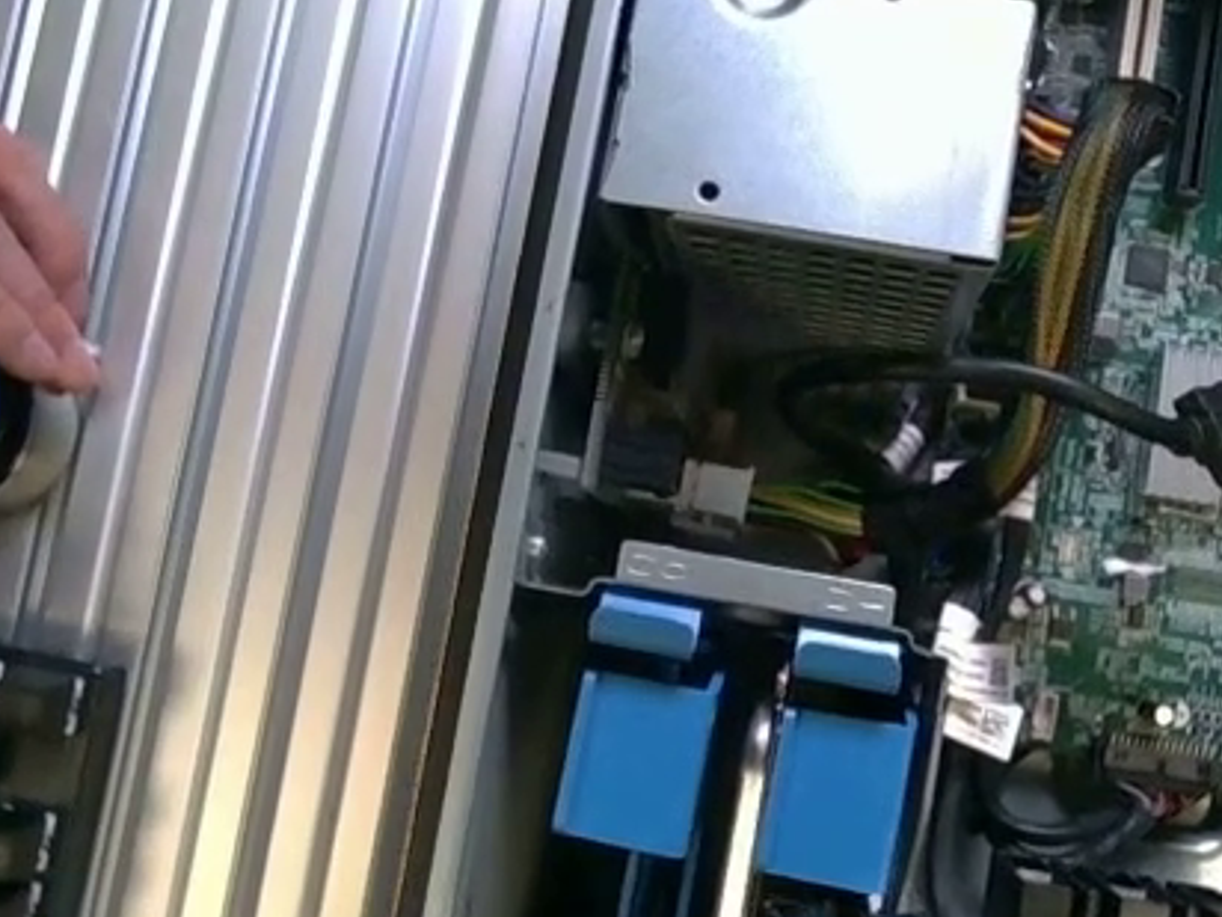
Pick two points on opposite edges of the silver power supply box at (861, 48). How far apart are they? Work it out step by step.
Actual size ≈ 6.2 cm
Edge pixels: (634, 13), (1024, 73)
Apparent size = √((1024 − 634)² + (73 − 13)²) = 395 px
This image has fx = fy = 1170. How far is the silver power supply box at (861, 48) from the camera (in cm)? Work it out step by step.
Distance from the camera = focal length × actual size / apparent size = 1170 × 6.2 / 395 = 18.4 cm
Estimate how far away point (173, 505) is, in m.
0.354
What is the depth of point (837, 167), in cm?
18.1
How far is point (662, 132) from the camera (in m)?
0.182
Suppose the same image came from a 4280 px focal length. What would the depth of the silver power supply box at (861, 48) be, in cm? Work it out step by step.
Distance from the camera = focal length × actual size / apparent size = 4280 × 6.2 / 395 = 67.2 cm
